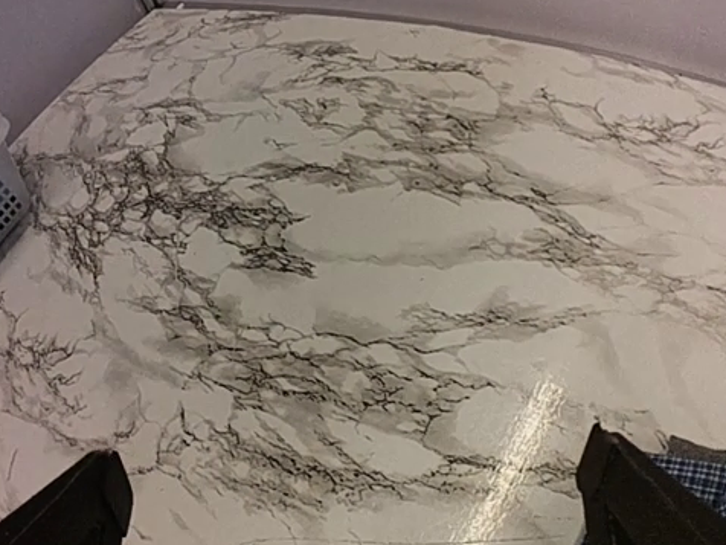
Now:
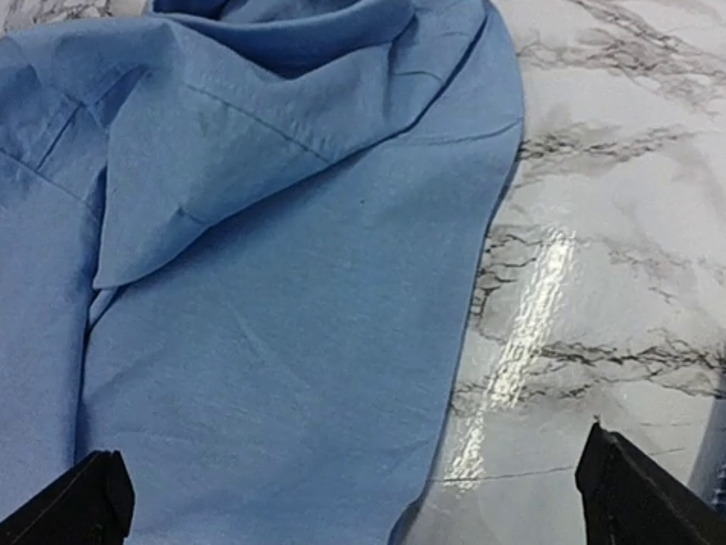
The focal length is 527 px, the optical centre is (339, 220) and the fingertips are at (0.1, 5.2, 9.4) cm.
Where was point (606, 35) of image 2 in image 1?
[546, 234]
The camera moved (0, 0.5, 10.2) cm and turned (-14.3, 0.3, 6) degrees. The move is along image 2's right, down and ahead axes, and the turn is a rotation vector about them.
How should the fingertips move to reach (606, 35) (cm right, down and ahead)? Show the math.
In image 1: (546, 234)
Lens distortion: too large to triangulate
Estimated depth ≈ 24.0 cm
Right of the camera ≈ 14.0 cm
Down from the camera ≈ -9.7 cm
Offset = (right, down, depth) − fingertips = (14.0, -9.7, 24.0) − (0.1, 5.2, 9.4) = (13.9, -14.9, 14.6) cm
If I closed now, would that point be between the fingertips? no
